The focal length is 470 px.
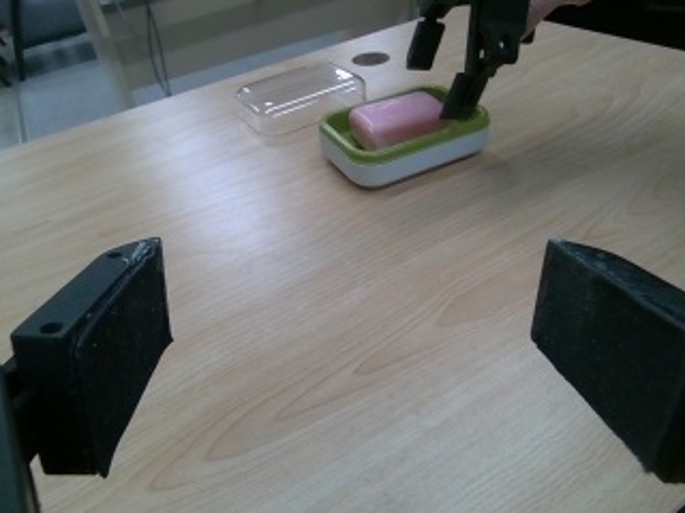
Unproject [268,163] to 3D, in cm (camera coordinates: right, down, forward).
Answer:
(-6.9, -8.7, 42.8)

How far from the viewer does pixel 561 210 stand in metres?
0.351

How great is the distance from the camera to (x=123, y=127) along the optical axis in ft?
1.697

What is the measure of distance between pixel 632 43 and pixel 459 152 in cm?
31.8

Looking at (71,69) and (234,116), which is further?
(71,69)

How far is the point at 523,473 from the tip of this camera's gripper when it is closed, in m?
0.159

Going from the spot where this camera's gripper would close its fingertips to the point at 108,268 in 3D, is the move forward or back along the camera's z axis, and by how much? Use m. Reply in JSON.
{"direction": "back", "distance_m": 0.031}

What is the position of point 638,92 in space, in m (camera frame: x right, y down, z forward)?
(0.283, -0.158, 0.469)

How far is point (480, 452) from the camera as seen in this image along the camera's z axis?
22.1 centimetres

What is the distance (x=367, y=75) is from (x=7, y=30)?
3.214m

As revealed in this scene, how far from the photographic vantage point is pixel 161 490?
0.705 ft

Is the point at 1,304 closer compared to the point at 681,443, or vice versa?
the point at 681,443

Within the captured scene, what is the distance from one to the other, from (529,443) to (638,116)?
1.157 ft

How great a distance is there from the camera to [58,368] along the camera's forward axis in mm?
62

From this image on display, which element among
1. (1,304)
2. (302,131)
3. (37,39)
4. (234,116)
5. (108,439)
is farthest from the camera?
(37,39)

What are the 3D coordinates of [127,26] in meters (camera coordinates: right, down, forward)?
(-0.654, -0.700, 1.355)

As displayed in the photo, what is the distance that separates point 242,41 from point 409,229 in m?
1.391

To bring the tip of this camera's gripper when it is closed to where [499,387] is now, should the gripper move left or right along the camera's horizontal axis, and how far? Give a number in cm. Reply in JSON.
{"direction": "right", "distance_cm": 8.0}

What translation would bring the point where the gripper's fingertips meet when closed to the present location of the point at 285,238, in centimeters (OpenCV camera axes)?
(-4.4, -1.6, 23.5)

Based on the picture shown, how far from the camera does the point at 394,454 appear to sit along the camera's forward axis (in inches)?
8.76

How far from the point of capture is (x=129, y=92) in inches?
57.79

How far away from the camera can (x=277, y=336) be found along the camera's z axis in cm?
27.9

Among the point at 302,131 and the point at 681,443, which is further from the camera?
the point at 302,131

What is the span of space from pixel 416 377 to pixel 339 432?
51mm

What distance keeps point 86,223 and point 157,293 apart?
0.345 m

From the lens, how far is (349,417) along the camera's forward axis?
0.777 ft

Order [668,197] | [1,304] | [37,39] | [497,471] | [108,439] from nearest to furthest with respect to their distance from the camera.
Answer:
[108,439] → [497,471] → [1,304] → [668,197] → [37,39]
